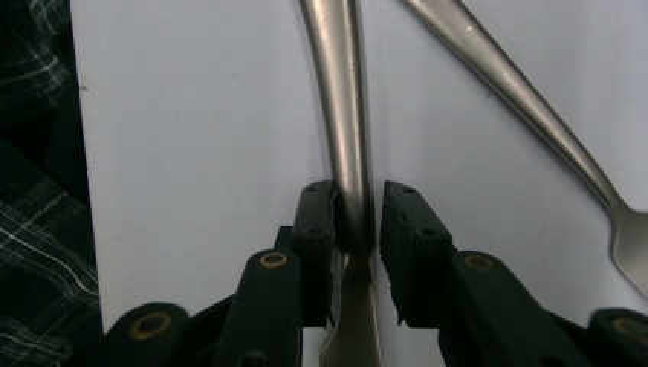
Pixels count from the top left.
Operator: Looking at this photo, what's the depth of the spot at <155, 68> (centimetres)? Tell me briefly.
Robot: Along the camera's viewing axis, the spot at <155, 68> is 10.5 cm out.
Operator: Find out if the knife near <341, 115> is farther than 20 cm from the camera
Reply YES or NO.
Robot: NO
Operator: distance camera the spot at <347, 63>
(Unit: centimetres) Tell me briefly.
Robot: From where the picture was taken, the spot at <347, 63> is about 8.8 cm away.
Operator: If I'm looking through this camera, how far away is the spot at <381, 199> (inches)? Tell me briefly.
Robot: Along the camera's viewing axis, the spot at <381, 199> is 3.6 in out.
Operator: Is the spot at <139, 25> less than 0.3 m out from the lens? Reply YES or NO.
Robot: YES
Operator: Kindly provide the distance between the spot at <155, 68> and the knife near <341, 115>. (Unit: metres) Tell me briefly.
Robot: Measured in 3D, the distance from the spot at <155, 68> to the knife near <341, 115> is 0.063 m.
